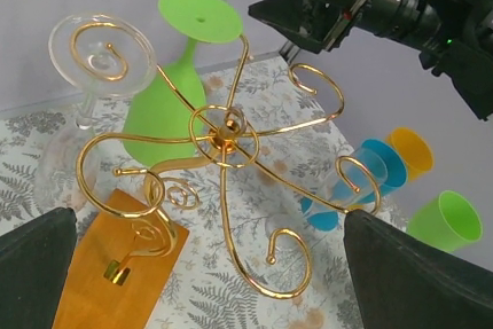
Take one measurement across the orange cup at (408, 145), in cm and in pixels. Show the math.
Physical span ≈ 8.1 cm
Endpoints: (398, 127), (424, 172)
Span in pixels = √((424 - 398)² + (172 - 127)²) = 52 px
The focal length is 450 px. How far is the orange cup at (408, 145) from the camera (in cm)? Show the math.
Depth = focal length · physical span / span in pixels = 450 · 8.1 / 52 = 70.1 cm
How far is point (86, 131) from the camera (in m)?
0.35
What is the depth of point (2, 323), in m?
0.10
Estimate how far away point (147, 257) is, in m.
0.58
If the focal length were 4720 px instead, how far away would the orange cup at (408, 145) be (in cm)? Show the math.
Depth = focal length · physical span / span in pixels = 4720 · 8.1 / 52 = 735.2 cm
